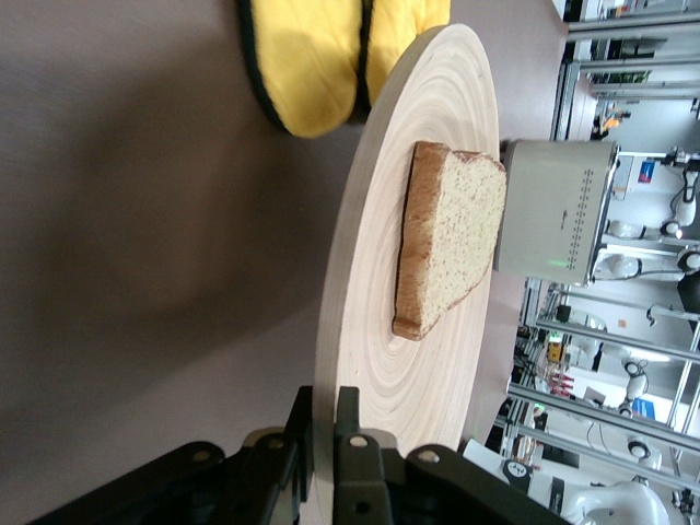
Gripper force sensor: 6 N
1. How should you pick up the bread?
Grip it lightly by the crust so it isn't squashed.
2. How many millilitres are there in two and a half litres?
There are 2,500 millilitres in two and a half litres.
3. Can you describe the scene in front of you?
My black gripper is at the edge of a round, pale wooden board with a slice of bread on it. Something yellow and padded with dark trim and a light-coloured box sit nearby on a brownish-grey surface. In the background there are white robot arms and metal frames in what looks like a lab.
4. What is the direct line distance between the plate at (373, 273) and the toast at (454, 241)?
~3.2 in
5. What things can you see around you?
Bread slice, round wooden board, yellow padded item, pale box, robot arms, metal frames
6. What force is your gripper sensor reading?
6 N
